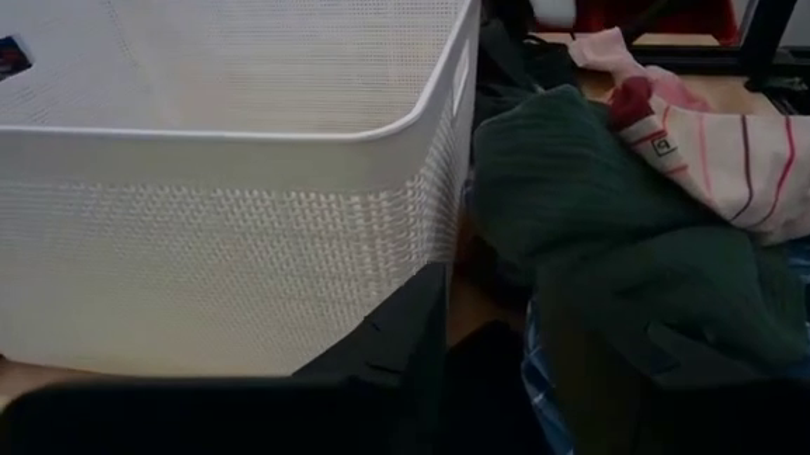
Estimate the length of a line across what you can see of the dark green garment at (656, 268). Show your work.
Real size ≈ 16.9 cm
Edge pixels: (481, 125), (778, 367)
Size in pixels = √((778 - 481)² + (367 - 125)²) = 383 px
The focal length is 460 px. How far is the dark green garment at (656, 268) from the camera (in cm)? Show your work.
Distance from the camera = focal length · real size / size in pixels = 460 · 16.9 / 383 = 20.3 cm
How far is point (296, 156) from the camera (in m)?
0.153
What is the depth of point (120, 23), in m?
0.429
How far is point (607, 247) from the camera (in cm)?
21.1
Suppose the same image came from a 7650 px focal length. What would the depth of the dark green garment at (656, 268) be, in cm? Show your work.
Distance from the camera = focal length · real size / size in pixels = 7650 · 16.9 / 383 = 337.6 cm
